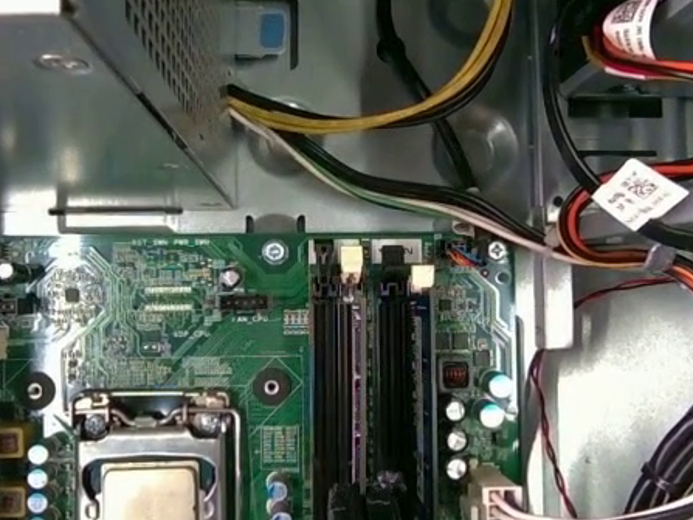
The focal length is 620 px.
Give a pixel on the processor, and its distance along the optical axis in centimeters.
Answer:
(148, 516), 18.6 centimeters

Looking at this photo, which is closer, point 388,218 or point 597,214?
point 597,214

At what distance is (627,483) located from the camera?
0.220m

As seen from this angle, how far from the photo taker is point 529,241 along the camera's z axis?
0.195 meters

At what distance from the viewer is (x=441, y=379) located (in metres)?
0.194

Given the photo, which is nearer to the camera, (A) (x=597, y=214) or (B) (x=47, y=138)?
(B) (x=47, y=138)

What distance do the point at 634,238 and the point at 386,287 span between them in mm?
76

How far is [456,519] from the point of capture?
0.190 m

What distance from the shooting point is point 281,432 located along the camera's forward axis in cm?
19.6

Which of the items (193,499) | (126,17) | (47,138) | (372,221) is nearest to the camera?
(126,17)

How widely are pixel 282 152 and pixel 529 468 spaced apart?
0.447 feet

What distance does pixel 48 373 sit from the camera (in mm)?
191

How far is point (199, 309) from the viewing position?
0.196m

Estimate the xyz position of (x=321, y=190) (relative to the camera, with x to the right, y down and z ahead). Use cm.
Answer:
(-0.9, -2.4, 21.0)

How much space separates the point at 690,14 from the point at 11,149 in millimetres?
154

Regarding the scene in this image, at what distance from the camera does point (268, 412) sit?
0.196m

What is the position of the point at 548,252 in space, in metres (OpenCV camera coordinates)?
(0.063, -0.002, 0.194)

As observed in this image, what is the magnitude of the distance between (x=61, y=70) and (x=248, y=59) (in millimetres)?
148
